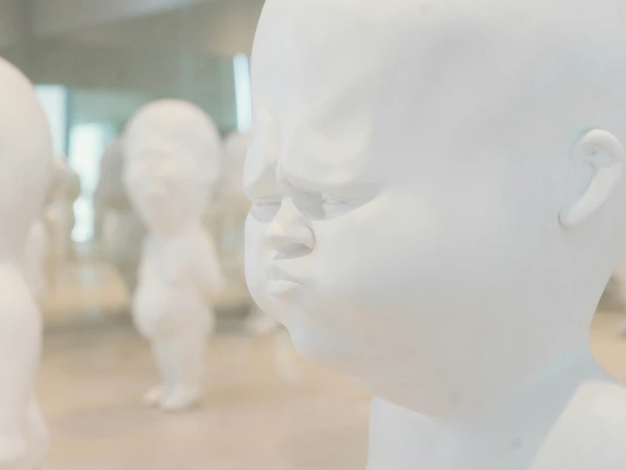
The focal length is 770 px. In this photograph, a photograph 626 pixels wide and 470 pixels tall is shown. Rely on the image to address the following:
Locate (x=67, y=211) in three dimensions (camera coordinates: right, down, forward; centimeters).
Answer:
(-118, -11, 369)

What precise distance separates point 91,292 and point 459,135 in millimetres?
3607

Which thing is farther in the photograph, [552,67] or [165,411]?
[165,411]

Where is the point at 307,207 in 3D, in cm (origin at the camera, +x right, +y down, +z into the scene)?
(-1, -3, 85)

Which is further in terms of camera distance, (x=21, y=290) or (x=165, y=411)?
(x=165, y=411)

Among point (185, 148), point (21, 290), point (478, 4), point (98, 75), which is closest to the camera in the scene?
point (478, 4)

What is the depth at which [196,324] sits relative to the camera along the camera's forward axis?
2550 mm

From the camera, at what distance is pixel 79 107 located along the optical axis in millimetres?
3629

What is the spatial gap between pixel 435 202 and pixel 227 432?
5.56 ft

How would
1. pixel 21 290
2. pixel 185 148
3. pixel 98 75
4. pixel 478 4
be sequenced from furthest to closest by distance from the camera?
pixel 98 75 → pixel 185 148 → pixel 21 290 → pixel 478 4

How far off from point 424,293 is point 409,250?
5cm

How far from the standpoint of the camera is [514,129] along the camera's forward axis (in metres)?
0.79

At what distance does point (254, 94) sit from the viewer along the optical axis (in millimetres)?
931

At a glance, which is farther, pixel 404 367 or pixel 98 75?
pixel 98 75

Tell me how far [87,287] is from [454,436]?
3441mm

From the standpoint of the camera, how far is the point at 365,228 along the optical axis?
801mm

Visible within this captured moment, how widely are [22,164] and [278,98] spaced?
2.47 ft

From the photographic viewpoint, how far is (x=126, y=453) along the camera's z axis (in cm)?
218

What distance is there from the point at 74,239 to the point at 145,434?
170 centimetres

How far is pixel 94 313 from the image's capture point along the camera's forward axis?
13.2ft

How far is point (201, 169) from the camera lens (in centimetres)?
253

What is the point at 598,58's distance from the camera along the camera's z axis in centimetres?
81

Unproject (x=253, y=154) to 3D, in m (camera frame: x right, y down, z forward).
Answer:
(-0.07, -0.10, 0.91)
